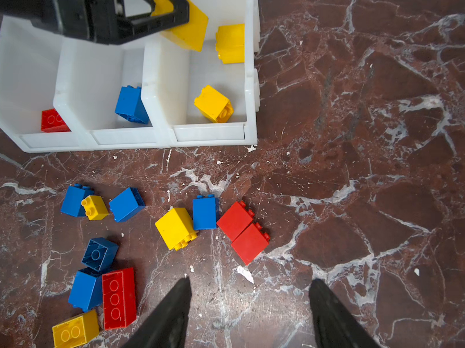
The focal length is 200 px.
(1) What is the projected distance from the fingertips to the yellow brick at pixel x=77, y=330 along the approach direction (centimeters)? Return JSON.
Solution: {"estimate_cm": 8.1}
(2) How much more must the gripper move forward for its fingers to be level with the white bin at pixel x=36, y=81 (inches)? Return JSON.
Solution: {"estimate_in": 10.8}
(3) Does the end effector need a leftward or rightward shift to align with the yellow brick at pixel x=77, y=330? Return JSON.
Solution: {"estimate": "left"}
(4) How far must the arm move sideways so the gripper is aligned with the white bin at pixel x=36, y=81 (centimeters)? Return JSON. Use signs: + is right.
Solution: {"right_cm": -34.0}
